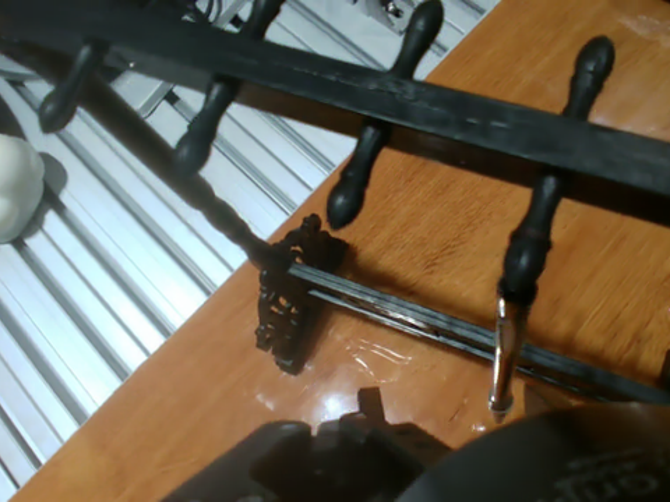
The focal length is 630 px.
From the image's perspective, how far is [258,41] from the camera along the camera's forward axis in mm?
131

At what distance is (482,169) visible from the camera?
122 mm

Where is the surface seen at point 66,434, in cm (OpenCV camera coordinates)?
(-20.4, 13.9, 48.5)

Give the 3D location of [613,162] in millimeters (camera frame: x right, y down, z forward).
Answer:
(48, -15, 108)

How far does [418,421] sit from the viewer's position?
0.434 meters

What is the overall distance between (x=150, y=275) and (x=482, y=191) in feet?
0.889

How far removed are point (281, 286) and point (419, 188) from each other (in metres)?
0.160

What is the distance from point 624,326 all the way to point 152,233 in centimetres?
36.6

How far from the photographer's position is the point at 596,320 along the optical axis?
43.1 cm

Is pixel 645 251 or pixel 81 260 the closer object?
pixel 645 251

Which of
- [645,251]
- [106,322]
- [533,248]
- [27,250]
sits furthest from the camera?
[27,250]

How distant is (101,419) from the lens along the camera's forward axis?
18.90 inches

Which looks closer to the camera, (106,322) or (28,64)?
(28,64)

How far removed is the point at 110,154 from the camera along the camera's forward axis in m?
0.556

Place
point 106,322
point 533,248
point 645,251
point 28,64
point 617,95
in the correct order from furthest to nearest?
1. point 106,322
2. point 617,95
3. point 645,251
4. point 28,64
5. point 533,248

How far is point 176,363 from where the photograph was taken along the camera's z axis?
0.482 m

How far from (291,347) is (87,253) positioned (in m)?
0.210

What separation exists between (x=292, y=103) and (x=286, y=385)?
0.354m

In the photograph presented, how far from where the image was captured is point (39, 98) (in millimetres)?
591

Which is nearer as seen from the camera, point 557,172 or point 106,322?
point 557,172

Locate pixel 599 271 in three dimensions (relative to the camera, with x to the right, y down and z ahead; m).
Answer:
(0.185, 0.014, 0.440)

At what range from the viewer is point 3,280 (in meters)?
0.538

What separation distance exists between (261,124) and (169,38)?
1.333 feet
